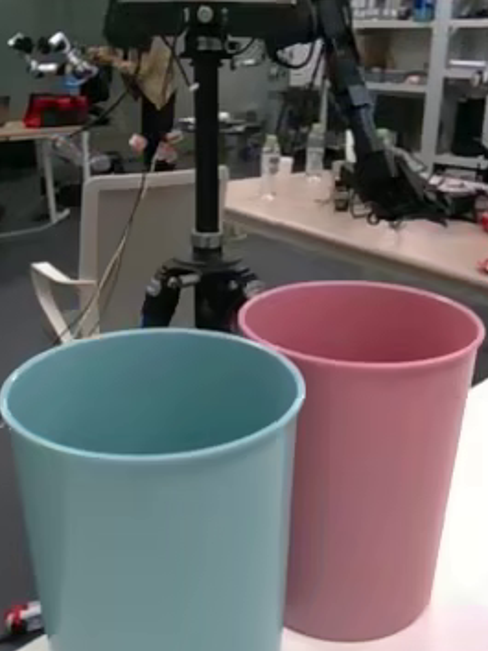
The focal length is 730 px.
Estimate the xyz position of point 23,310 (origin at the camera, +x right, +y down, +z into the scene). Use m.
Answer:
(-1.169, -0.072, 3.845)

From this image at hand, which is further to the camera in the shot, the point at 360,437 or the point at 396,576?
the point at 396,576

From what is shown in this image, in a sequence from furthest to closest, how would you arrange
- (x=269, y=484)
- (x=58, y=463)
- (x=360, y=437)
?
(x=360, y=437)
(x=269, y=484)
(x=58, y=463)

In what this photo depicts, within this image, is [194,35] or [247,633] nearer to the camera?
[247,633]

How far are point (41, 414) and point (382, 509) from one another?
0.731ft

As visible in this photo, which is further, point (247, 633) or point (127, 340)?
point (127, 340)

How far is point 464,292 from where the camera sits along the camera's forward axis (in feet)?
5.644

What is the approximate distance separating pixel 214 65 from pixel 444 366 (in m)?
0.593

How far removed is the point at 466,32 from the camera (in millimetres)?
6924

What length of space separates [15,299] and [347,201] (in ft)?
7.466

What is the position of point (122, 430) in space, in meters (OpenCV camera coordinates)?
(-0.079, 0.069, 0.467)

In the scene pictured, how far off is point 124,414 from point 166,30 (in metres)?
0.569

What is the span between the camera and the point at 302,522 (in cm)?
47.3

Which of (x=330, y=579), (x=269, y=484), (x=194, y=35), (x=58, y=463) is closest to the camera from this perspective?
(x=58, y=463)

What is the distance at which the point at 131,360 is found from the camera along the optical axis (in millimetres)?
464

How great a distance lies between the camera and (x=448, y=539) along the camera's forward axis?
0.619 m

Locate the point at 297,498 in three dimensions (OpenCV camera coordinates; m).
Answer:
(0.035, 0.115, 0.469)

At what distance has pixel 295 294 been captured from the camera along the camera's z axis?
0.557m

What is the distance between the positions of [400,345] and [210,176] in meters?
0.476

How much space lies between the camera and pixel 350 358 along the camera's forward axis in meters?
0.579

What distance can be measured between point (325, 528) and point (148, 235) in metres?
1.605

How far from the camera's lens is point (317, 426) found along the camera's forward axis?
0.443m

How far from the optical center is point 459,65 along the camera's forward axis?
22.904ft
